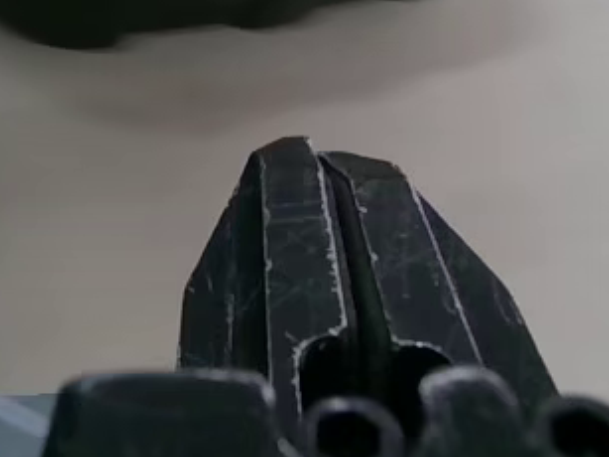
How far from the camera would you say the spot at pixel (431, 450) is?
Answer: 5.9 cm
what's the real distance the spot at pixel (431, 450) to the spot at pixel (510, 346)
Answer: 1.3 cm
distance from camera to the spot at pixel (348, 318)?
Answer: 6.8 cm
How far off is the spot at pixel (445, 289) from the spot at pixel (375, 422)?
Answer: 1.3 cm
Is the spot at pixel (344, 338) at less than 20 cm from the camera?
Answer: yes
